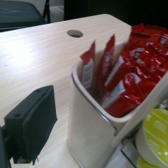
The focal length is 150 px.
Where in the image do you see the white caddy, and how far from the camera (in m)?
(89,134), 0.140 m

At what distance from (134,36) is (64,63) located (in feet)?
0.709

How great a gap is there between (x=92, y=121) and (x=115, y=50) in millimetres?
84

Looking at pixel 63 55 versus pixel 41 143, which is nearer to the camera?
pixel 41 143

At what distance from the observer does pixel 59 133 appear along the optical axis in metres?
0.237

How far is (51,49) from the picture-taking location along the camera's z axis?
0.391 m

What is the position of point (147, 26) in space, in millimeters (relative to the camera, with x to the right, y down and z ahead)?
(78, -71, 180)

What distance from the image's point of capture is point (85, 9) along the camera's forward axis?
1412 mm

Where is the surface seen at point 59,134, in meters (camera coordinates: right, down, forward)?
(-0.037, 0.077, 0.236)

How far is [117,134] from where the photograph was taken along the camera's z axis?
0.347 feet

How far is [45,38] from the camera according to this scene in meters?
0.424

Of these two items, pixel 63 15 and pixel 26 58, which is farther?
pixel 63 15

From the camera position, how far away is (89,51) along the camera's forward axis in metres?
0.123

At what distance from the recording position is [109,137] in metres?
0.114

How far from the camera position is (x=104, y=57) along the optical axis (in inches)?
5.60

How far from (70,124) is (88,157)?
0.135 ft

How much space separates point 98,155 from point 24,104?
100 millimetres

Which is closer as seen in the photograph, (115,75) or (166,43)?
(115,75)
